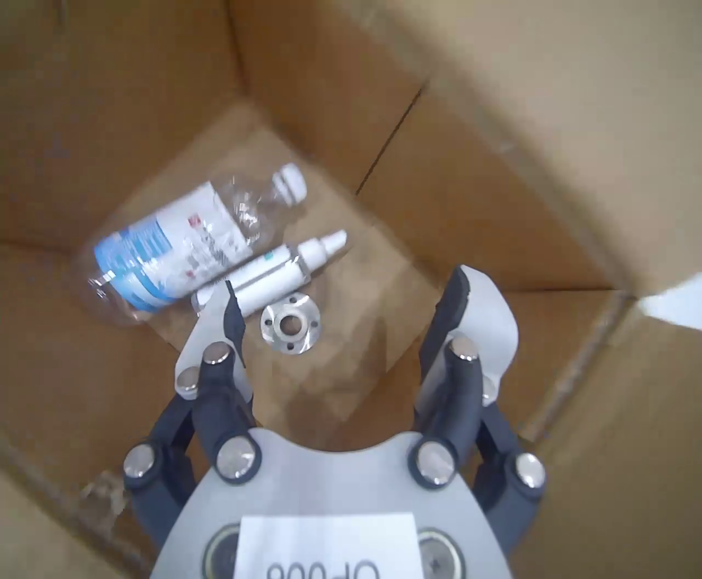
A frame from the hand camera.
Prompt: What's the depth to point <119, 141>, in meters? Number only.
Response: 0.185

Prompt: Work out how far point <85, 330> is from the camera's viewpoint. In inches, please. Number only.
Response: 6.6

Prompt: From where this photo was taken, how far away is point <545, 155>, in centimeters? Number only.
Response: 11.0

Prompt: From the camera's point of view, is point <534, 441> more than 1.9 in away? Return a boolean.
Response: True

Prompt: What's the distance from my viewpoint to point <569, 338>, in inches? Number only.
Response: 5.0

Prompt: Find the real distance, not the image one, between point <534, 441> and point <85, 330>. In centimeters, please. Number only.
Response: 26.2

